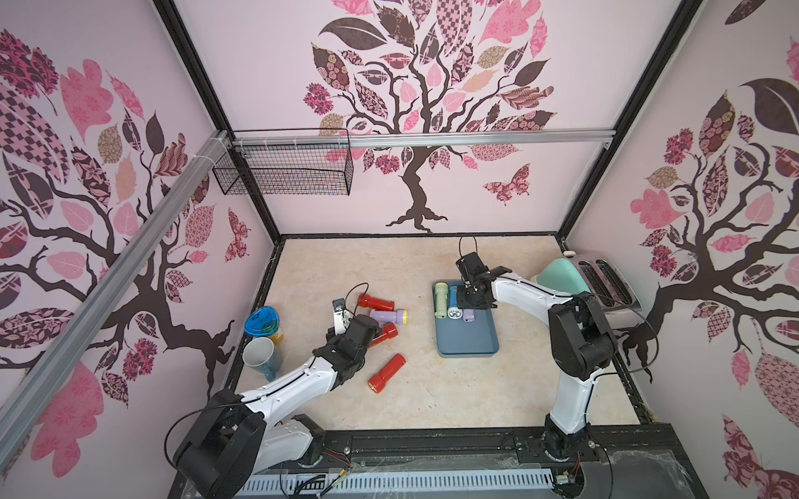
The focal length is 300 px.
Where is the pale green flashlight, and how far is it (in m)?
(439, 289), 1.020 m
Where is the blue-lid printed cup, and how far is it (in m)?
(263, 321), 0.879 m
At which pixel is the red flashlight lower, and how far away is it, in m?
(376, 384), 0.822 m
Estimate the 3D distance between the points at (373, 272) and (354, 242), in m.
0.184
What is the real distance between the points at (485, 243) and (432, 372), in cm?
57.7
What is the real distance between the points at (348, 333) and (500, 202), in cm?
81.1
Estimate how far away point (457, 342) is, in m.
0.931
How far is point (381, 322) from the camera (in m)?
0.972
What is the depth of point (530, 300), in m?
0.597
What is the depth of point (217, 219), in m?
0.882
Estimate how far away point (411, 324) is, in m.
0.980
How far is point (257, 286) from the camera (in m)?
1.138
